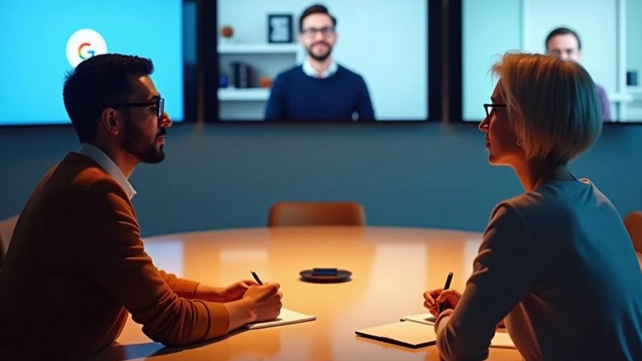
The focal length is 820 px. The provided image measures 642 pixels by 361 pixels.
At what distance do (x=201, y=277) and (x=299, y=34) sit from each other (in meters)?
2.84

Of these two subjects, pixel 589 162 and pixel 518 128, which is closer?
pixel 518 128

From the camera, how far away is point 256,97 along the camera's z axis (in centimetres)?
509

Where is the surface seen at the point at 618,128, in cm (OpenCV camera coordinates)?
(183, -32, 504)

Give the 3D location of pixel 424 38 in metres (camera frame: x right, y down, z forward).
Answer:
(0.65, -0.89, 5.12)

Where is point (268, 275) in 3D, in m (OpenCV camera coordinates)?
(-0.17, 0.30, 2.61)

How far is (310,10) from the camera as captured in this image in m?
5.06

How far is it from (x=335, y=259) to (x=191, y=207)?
2.42 m

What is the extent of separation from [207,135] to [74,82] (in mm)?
3280

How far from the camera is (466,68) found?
202 inches

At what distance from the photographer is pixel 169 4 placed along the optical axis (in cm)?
497

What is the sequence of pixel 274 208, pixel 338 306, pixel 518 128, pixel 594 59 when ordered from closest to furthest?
pixel 518 128
pixel 338 306
pixel 274 208
pixel 594 59

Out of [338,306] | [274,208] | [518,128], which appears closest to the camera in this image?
[518,128]

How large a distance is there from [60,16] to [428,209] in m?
2.52

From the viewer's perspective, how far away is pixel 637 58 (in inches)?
191

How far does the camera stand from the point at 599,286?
59.3 inches

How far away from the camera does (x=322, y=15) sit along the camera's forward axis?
5070mm

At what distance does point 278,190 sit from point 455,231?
1.80 metres

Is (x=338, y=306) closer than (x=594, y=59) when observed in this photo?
Yes

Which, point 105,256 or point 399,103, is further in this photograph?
point 399,103

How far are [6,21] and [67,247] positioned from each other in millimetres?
3426

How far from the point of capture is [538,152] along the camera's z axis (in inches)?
62.0

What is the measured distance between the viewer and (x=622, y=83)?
4.88 meters
